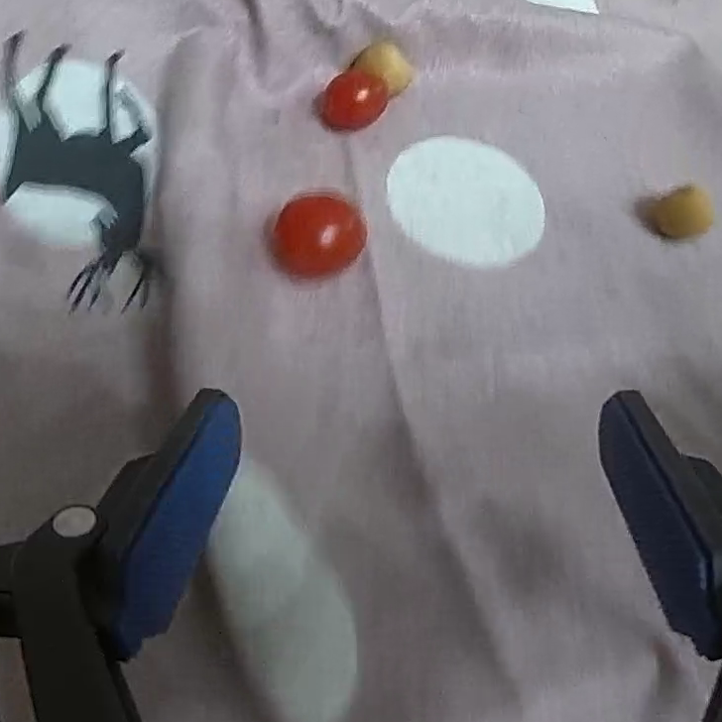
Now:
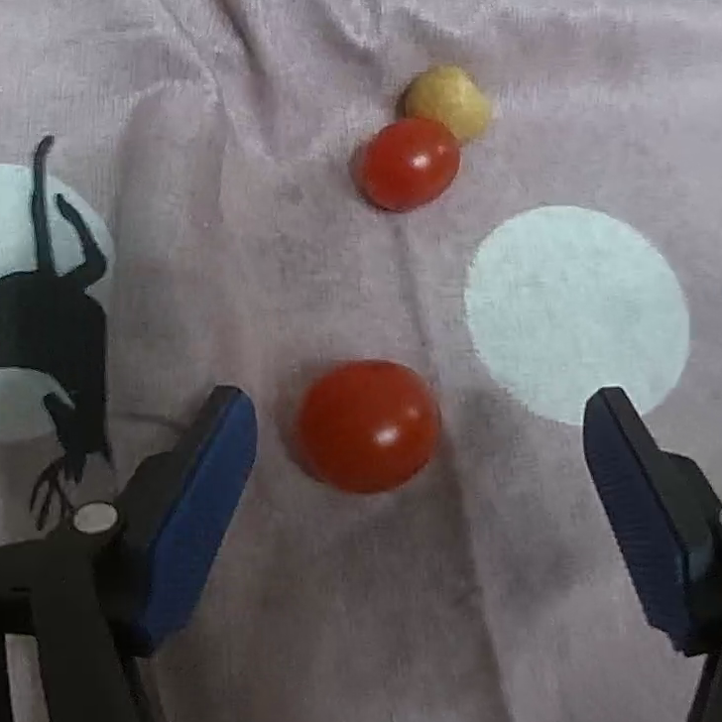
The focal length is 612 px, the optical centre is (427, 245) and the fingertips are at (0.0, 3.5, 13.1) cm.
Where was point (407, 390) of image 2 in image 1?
[343, 214]
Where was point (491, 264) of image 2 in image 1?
[405, 165]
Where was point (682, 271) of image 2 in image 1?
[542, 183]
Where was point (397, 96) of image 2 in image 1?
[349, 62]
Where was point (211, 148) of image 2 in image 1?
[228, 71]
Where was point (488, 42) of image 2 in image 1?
[414, 30]
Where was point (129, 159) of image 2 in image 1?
[172, 74]
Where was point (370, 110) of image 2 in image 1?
[331, 68]
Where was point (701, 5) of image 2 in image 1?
[575, 16]
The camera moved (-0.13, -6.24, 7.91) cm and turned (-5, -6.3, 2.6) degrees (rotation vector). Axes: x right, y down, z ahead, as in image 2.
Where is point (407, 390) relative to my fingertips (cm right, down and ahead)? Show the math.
In image 1: (343, 214)
Lens distortion: small
Corrected for the turn = (343, 214) rotated by (5, 6.3, -2.6) degrees = (408, 163)
Shift in y = 163 - 390 = -227 px
Pixels from centre = 163 - 245 = -82 px
Depth = (focal length * move down - pixels from centre * move ahead) / shift = (612 * (-6.24) - (-82) * 7.91) / (-227) = (-3818.88 - (-648.62)) / (-227) = -3170.26 / (-227) = 14.0 cm
Right of the camera = (x - centre x) * depth / focal length = (407 - 427) * 14.0 / 612 = -0.5 cm
Down from the camera = (y - centre y) * depth / focal length = (390 - 245) * 14.0 / 612 = 3.3 cm
From the fingertips = (right, down, depth) - fingertips = (-0.5, 3.3, 14.0) - (0.0, 3.5, 13.1) = (-0.5, -0.2, 0.9) cm
Would the fingertips close on that exact spot? maybe
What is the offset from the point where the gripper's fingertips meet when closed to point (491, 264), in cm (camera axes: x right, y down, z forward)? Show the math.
In image 1: (405, 165)
Lens distortion: small
Corrected for the turn = (405, 165) rotated by (5, 6.3, -2.6) degrees = (468, 109)
Shift in y = 109 - 264 = -155 px
Pixels from centre = 109 - 245 = -136 px
Depth = (focal length * move down - pixels from centre * move ahead) / shift = (612 * (-6.24) - (-136) * 7.91) / (-155) = (-3818.88 - (-1075.76)) / (-155) = -2743.12 / (-155) = 17.7 cm
Right of the camera = (x - centre x) * depth / focal length = (491 - 427) * 17.7 / 612 = 1.9 cm
Down from the camera = (y - centre y) * depth / focal length = (264 - 245) * 17.7 / 612 = 0.5 cm
From the fingertips = (right, down, depth) - fingertips = (1.9, 0.5, 17.7) - (0.0, 3.5, 13.1) = (1.9, -3.0, 4.6) cm
Would the fingertips close on that exact spot? no
